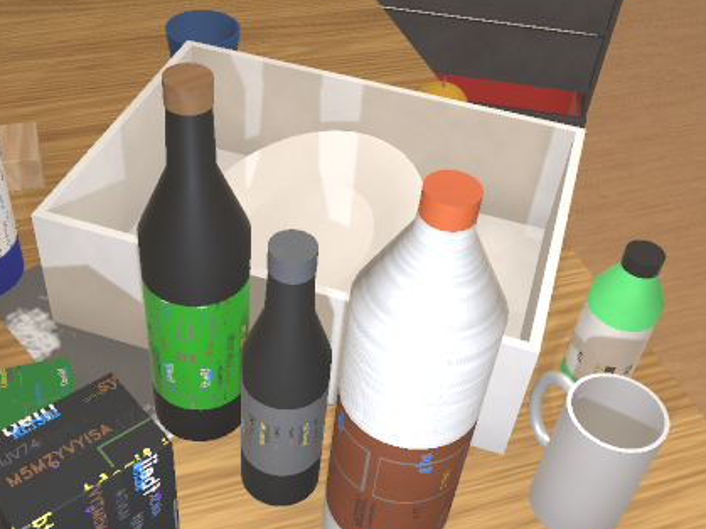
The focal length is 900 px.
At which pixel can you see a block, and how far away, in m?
(21, 155), 0.889 m

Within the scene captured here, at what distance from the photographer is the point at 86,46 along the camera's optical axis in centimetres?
112.5

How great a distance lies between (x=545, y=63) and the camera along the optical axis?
180.5 cm

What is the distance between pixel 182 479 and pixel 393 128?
0.41 metres

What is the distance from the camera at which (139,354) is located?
758 mm

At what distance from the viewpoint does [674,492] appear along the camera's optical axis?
2.315 ft

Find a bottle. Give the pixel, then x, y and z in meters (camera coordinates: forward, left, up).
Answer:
[411,383], at (0.484, -0.031, -0.064)

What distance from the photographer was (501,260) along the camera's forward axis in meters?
0.89

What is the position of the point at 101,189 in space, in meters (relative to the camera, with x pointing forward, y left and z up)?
(0.790, 0.222, 0.066)

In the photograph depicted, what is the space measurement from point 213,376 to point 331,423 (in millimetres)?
122

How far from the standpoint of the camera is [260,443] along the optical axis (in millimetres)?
616

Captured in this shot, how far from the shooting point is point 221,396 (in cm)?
66.9

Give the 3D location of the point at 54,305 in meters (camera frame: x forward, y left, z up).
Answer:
(0.763, 0.257, -0.036)

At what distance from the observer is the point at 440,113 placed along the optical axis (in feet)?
2.88
